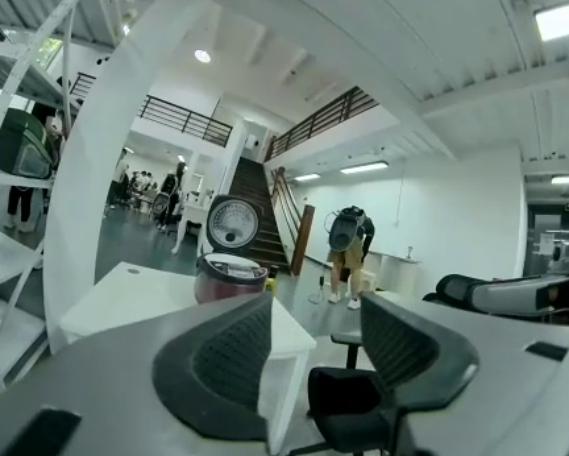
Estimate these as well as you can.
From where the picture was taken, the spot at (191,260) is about 3.02 meters away.
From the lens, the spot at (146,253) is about 2.72 meters away.
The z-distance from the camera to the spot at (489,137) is 1.66 meters.
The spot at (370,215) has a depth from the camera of 3.75 meters.
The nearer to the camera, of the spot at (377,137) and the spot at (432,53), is the spot at (432,53).
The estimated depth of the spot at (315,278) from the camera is 3.60 meters.
